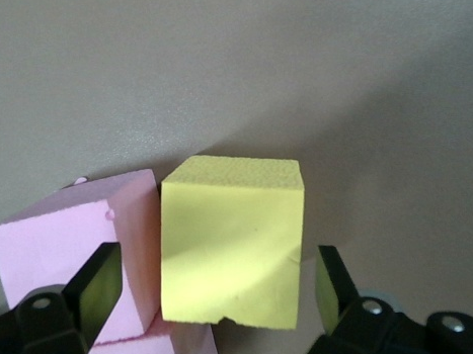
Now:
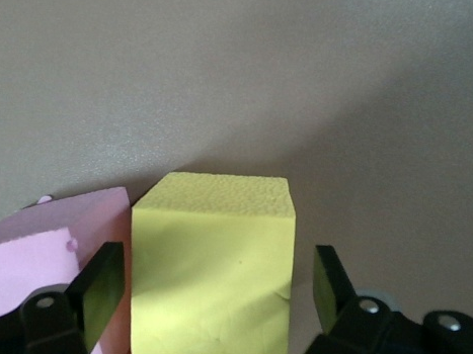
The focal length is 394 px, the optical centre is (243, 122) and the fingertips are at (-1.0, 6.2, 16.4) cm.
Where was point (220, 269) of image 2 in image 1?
[237, 237]
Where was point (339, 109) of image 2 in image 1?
[346, 97]
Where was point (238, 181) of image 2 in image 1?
[254, 162]
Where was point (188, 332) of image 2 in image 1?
[211, 291]
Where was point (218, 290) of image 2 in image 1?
[236, 255]
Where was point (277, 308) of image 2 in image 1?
[288, 270]
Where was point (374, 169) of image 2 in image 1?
[378, 152]
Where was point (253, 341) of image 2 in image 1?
[267, 299]
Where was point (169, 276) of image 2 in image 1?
[193, 243]
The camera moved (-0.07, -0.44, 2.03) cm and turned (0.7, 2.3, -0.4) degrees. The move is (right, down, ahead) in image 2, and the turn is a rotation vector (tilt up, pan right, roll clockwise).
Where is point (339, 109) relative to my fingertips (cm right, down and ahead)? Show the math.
In image 1: (346, 97)
Lens distortion: small
Corrected for the turn = (346, 97) rotated by (-0.7, -2.3, 0.4) degrees = (329, 103)
Parallax in x = 329 - 339 = -10 px
Pixels from centre = 329 - 243 = 86 px
Depth = (focal length × move right - pixels from centre × move ahead) / parallax = (394 × (-0.07) - 86 × 2.03) / (-10) = (-27.58 - 174.58) / (-10) = -202.16 / (-10) = 20.2 cm
Right of the camera = (x - centre x) × depth / focal length = (339 - 243) × 20.2 / 394 = 4.9 cm
Down from the camera = (y - centre y) × depth / focal length = (109 - 122) × 20.2 / 394 = -0.7 cm
Offset = (right, down, depth) - fingertips = (4.9, -0.7, 20.2) - (-1.0, 6.2, 16.4) = (5.9, -6.9, 3.8) cm
Between the fingers? no
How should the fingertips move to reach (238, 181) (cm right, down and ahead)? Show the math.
In image 1: (254, 162)
Lens distortion: small, but the shift is too small to rely on once the turn is undone
Estimated depth ≈ 18.9 cm
Right of the camera = (x - centre x) × depth / focal length = (238 - 243) × 18.9 / 394 = -0.2 cm
Down from the camera = (y - centre y) × depth / focal length = (181 - 122) × 18.9 / 394 = 2.8 cm
Offset = (right, down, depth) - fingertips = (-0.2, 2.8, 18.9) - (-1.0, 6.2, 16.4) = (0.8, -3.4, 2.5) cm
Between the fingers? no
